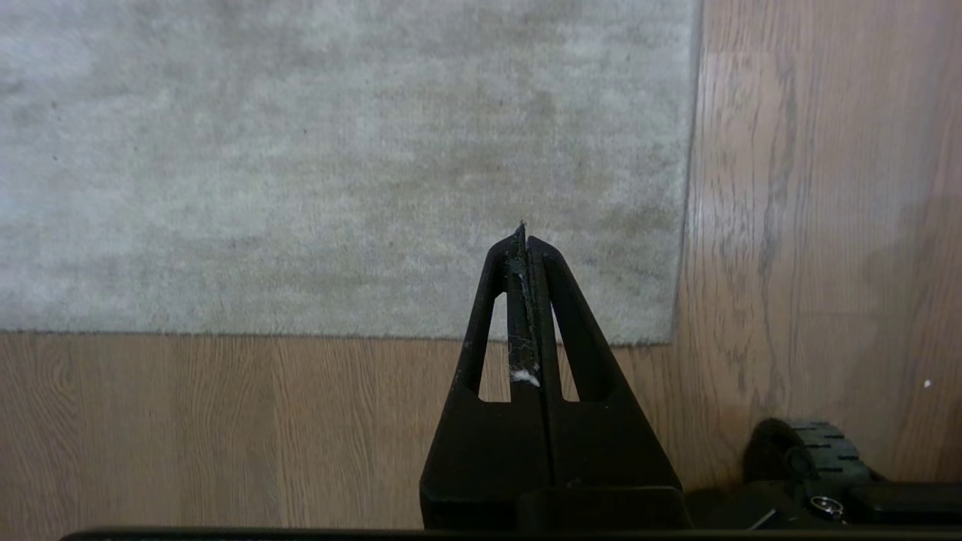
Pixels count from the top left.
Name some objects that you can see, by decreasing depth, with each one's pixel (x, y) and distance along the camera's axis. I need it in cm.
- gray rug: [201, 166], 57.0 cm
- black wheel: [777, 449], 53.5 cm

